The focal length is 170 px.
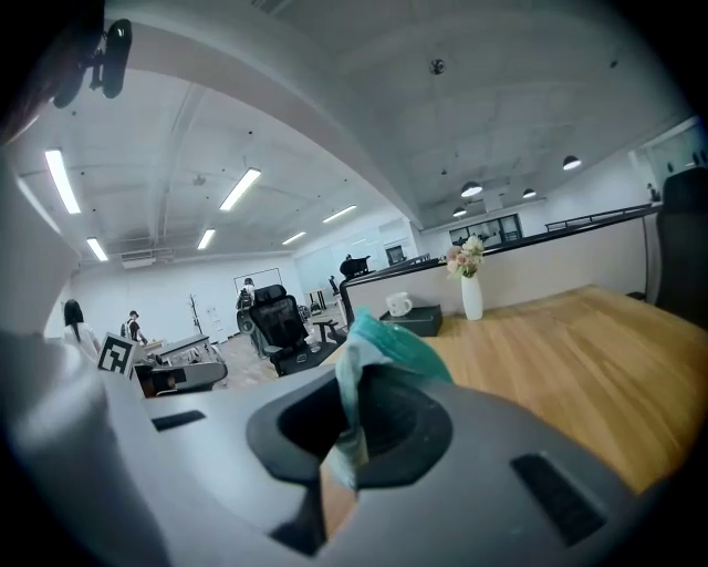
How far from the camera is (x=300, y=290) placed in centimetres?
594.6

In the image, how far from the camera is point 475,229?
5.104 meters

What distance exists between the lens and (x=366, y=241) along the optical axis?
5.546 m

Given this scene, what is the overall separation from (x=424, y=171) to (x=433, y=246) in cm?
284.9

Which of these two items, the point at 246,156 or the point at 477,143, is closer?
the point at 246,156

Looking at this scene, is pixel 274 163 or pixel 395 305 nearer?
pixel 395 305

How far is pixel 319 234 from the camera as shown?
6.126 m

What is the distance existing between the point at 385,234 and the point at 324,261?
235.6 centimetres

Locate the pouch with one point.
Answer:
(382, 349)

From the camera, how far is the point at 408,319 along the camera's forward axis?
2.067 feet

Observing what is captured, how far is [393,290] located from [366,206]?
17.050 feet

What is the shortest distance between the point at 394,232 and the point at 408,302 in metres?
5.031

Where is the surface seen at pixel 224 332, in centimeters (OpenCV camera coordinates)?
(-393.3, 162.5, 414.8)

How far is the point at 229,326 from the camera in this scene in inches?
170.58

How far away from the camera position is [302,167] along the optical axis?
10.614ft

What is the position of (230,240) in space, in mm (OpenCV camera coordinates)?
(-4075, -1266, 4686)

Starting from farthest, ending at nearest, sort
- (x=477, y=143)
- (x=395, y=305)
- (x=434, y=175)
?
(x=434, y=175) → (x=477, y=143) → (x=395, y=305)

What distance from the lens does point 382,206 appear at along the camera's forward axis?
5.219 meters
